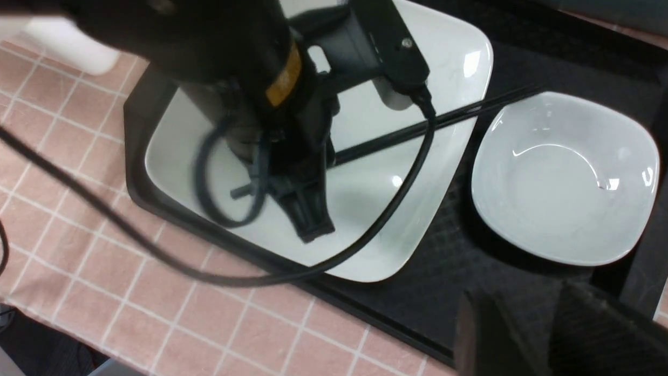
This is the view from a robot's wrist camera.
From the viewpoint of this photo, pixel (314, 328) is 39.1 cm away.
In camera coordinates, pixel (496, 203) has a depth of 37.9 cm.
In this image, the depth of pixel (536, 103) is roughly 38.0 cm.
